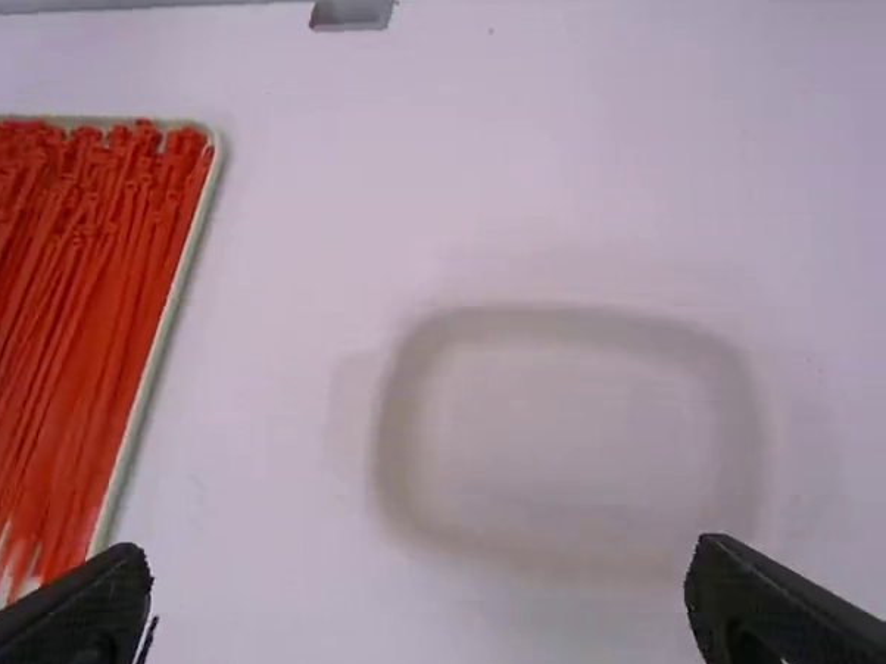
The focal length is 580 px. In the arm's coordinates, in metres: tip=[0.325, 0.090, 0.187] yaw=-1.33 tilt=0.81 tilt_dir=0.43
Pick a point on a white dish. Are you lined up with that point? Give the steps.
White dish: pixel (562, 427)
Spot straight below the gripper: (506, 564)
Error right in the picture: about 0.035 m
Error up in the picture: about 0.070 m
Picture right, in the arm's axes = (cos(yaw), sin(yaw)) = (cos(-1.33), sin(-1.33)) = (0.238, -0.971)
Picture up, in the arm's axes = (-sin(yaw), cos(yaw)) = (0.971, 0.238)
Move = error right * picture right + error up * picture up = 0.035 * (0.238, -0.971) + 0.070 * (0.971, 0.238) = (0.076, -0.017) m
Target = tip + move = (0.325, 0.090) + (0.076, -0.017) = (0.401, 0.073) m
Distance to move = sqrt(0.076^2 + (-0.017)^2) = 0.078 m
Lined up (within 0.02 m)? 0.078 >= 0.02, so no
